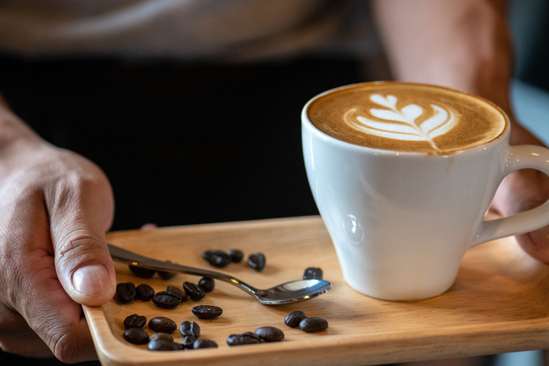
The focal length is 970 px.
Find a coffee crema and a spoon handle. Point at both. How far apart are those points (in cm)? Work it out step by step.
Coffee crema: pixel (406, 118), depth ≈ 43.3 cm
Spoon handle: pixel (174, 266), depth ≈ 43.7 cm
Difference in the image plane ≈ 12.4 cm
Depth difference = 43.7 − 43.3 = 0.4 cm
Straight-line distance = √(difference in the image plane² + depth difference²) = √(12.4² + 0.4²) = 12.4 cm
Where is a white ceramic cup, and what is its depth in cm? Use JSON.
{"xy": [417, 206], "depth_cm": 39.9}
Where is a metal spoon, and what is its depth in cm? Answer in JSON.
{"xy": [259, 294], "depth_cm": 42.4}
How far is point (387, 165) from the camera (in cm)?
39.0
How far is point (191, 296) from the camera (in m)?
0.423
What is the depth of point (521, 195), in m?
0.467
